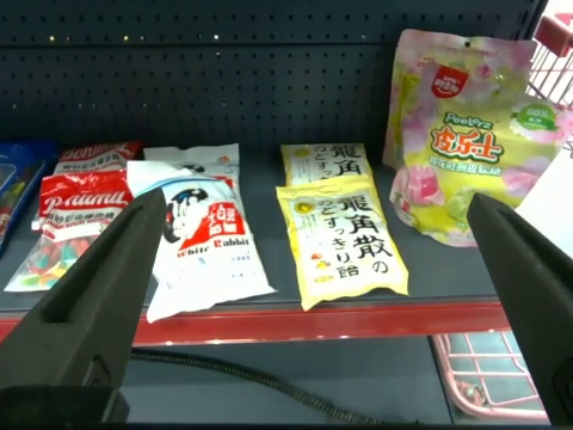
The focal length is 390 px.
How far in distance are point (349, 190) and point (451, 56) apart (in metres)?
0.200

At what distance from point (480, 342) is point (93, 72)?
0.794 m

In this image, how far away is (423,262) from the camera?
45.7cm

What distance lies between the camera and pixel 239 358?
71.2 centimetres

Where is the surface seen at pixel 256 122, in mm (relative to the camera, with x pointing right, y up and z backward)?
(-44, 131, -563)

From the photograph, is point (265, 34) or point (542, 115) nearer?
point (542, 115)

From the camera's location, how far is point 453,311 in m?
0.421

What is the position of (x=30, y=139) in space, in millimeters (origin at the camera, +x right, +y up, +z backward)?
(-372, 110, -572)

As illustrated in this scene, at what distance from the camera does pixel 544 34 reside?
46.3 centimetres

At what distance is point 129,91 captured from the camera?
528 millimetres

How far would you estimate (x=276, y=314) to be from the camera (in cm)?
40.4

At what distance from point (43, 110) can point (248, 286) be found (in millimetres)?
393

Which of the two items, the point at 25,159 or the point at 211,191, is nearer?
the point at 211,191

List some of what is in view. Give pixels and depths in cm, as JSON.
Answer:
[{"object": "snack bags", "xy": [202, 239], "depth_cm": 41.9}]

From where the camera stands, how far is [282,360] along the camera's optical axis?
0.712 m

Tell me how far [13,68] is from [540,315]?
61.8 centimetres

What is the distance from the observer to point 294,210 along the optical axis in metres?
0.482

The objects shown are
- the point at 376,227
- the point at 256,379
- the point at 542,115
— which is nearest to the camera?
the point at 542,115
